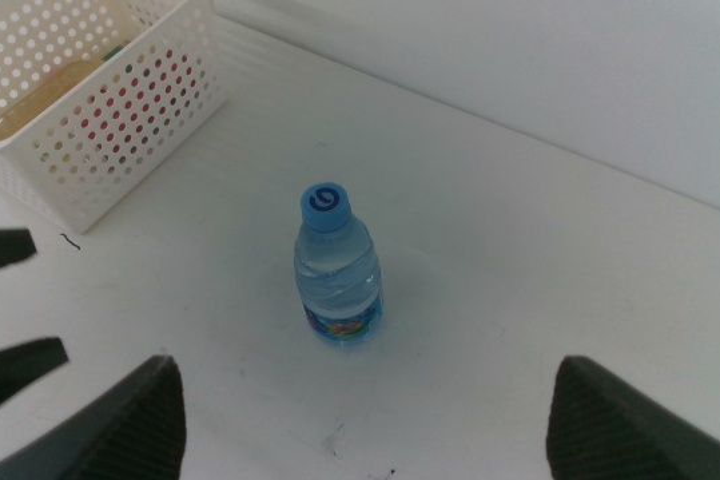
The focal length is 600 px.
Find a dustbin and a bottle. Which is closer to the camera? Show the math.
Dustbin: pixel (80, 106), depth ≈ 51.1 cm
Bottle: pixel (338, 268), depth ≈ 40.9 cm
Compare the depths: 40.9 < 51.1
Closer: bottle
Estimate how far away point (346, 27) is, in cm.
69.7
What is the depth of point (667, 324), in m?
0.505
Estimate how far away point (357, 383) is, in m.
0.493
